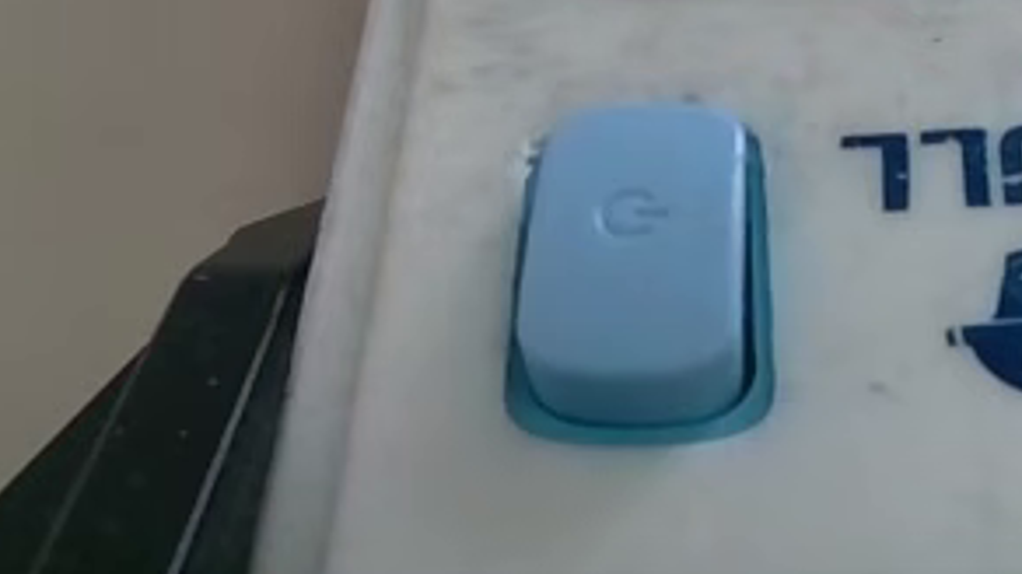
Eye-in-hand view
**Question:** If some code reports x(the light blue switch seen at (x=635, y=253)) < x(the power strip seen at (x=866, y=411)) for this photo, which way across the image, right or left, does its x-axis run?
a: right b: left
**Answer:** a

**Question:** Which half of the frame is the worse place to drop a tool that must not touch the power strip seen at (x=866, y=411), left or right?
a: right b: left
**Answer:** a

